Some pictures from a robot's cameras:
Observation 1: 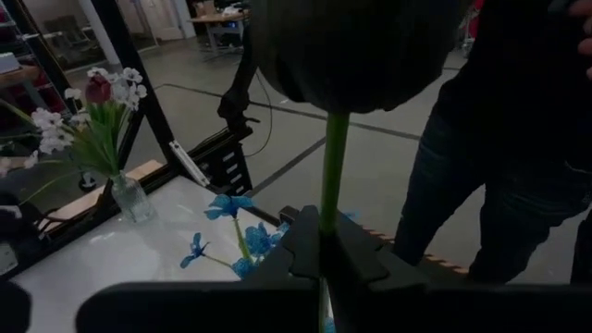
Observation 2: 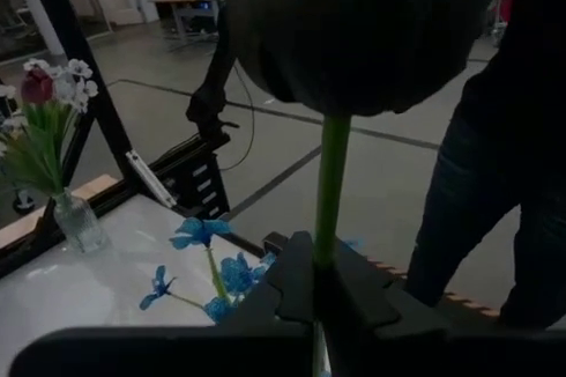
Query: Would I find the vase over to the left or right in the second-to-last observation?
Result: left
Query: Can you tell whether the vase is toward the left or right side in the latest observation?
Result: left
